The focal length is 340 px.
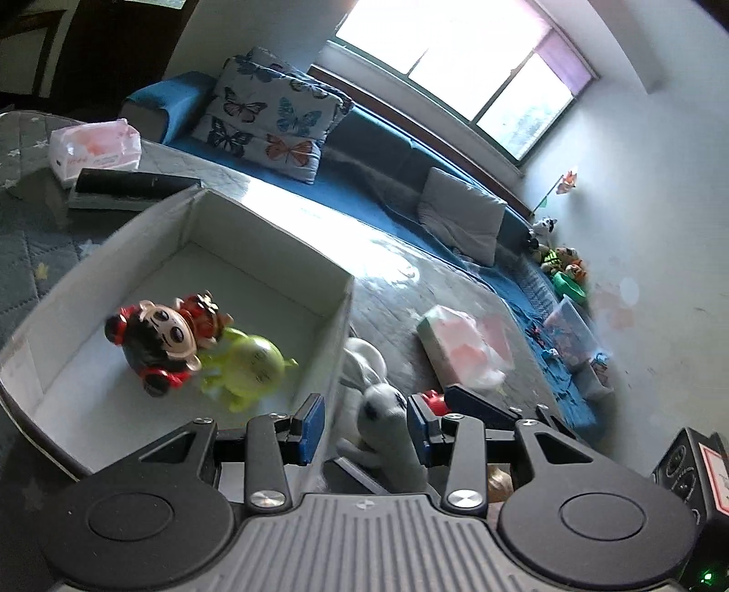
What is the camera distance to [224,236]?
0.326 metres

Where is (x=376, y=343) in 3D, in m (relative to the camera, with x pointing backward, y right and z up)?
(-0.403, 0.010, -0.028)

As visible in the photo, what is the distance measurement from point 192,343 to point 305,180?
135.8 cm

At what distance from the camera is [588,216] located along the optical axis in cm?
199.3

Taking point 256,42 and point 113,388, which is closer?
point 113,388

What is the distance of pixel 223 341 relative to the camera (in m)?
0.245

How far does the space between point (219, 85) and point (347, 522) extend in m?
1.684

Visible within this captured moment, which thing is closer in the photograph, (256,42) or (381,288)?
(381,288)

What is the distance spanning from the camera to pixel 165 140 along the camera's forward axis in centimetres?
91.8

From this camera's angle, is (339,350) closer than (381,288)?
Yes

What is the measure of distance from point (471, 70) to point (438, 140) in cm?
82.6

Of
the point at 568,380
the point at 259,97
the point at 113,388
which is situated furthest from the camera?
the point at 568,380

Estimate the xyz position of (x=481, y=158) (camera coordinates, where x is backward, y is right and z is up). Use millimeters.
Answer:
(-2503, 954, 1360)

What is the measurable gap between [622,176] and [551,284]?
1044mm

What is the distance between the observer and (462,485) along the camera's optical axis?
0.065 m

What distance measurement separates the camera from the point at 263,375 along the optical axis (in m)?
0.230

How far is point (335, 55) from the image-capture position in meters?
1.808

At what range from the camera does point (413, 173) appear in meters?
1.838

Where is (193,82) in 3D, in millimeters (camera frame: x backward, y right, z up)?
(-1055, -759, 1036)

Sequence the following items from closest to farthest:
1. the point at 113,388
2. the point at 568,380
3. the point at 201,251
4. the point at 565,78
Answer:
the point at 113,388 → the point at 201,251 → the point at 568,380 → the point at 565,78

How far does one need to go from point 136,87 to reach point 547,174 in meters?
3.088

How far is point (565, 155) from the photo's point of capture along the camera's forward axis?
224.6cm

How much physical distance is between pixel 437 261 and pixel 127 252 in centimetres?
60.0
